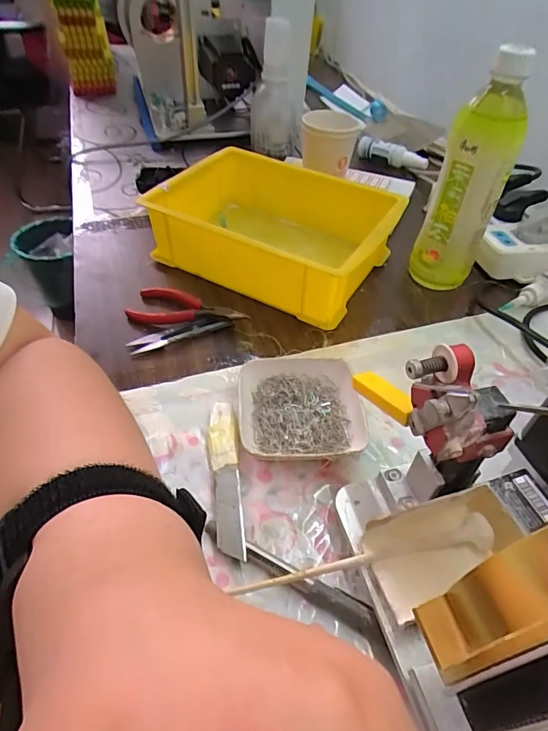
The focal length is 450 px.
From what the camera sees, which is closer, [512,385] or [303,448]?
[303,448]

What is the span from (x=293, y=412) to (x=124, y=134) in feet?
2.116

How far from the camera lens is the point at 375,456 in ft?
1.139

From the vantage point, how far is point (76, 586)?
0.395 feet

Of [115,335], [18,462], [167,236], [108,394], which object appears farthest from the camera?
[167,236]

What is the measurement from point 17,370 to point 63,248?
3.838 feet

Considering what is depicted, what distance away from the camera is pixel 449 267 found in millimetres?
475

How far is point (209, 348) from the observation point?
16.76 inches

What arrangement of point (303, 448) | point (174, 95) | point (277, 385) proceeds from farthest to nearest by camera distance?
point (174, 95) → point (277, 385) → point (303, 448)

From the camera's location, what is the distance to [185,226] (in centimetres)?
45.0

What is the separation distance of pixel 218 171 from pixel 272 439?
374 millimetres

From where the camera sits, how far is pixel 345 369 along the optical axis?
38.3cm

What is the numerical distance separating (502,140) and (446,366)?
0.280 m

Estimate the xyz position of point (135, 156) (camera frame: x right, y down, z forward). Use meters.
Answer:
(-0.214, -0.322, 0.694)

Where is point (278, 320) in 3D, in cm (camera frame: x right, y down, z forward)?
(0.4, -4.6, 46.2)

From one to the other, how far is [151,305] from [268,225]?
21.1 cm

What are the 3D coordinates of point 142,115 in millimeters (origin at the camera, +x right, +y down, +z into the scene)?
(-230, -435, 785)

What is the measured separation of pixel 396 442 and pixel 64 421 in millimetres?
244

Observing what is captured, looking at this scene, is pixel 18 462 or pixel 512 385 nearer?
pixel 18 462

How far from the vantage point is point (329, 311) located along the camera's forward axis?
432 mm

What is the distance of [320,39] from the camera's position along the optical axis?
1047 mm

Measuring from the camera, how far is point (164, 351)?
0.419 m

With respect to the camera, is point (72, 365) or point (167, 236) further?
point (167, 236)
